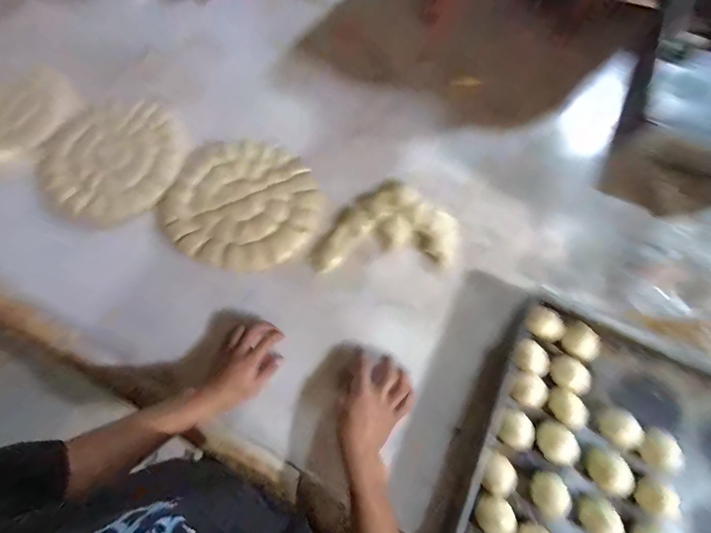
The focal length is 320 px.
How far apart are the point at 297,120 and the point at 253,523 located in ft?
3.072

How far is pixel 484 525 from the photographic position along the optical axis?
0.409 m

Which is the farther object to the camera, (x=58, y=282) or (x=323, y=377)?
(x=58, y=282)

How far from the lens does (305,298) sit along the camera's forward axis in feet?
1.807

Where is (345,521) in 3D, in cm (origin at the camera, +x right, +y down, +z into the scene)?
(-1.2, 31.6, 39.7)

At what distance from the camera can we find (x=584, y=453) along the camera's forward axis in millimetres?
448

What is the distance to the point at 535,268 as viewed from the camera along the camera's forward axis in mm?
550

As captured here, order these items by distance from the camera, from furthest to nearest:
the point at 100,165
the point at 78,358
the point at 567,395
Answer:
the point at 100,165, the point at 78,358, the point at 567,395

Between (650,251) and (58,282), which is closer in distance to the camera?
(650,251)

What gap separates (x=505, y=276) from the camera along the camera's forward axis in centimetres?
56.0

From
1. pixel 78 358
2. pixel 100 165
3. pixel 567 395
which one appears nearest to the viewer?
pixel 567 395

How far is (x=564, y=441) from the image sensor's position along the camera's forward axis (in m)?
0.426

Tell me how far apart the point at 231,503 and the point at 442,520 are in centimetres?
27.2

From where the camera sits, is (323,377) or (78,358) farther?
(78,358)

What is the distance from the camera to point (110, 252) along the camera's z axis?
58.3 centimetres

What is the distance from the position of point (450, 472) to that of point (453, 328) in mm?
204

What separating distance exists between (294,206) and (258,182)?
0.088 metres

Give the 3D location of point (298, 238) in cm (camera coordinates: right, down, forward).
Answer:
(-9.8, -4.8, 55.5)

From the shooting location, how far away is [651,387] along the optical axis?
48.8cm

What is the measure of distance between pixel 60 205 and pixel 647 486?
1029 millimetres

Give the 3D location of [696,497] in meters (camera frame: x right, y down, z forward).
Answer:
(0.448, 0.304, 0.421)

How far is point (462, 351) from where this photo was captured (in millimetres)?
508

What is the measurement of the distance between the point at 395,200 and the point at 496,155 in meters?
0.191
